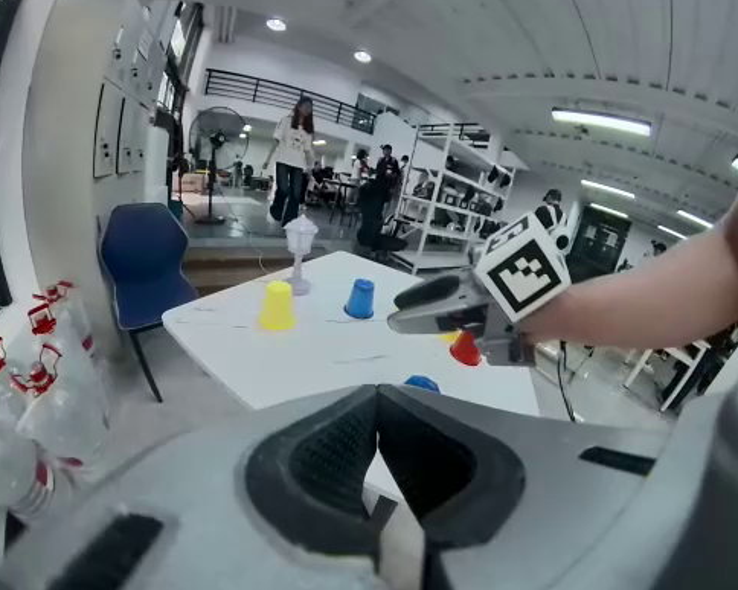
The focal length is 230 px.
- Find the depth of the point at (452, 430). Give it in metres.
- 0.066 m
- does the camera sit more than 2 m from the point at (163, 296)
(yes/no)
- no
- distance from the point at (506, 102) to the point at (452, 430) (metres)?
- 4.310 m
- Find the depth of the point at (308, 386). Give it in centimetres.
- 33.5 cm
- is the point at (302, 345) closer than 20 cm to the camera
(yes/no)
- no
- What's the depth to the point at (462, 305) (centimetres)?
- 22.0 cm
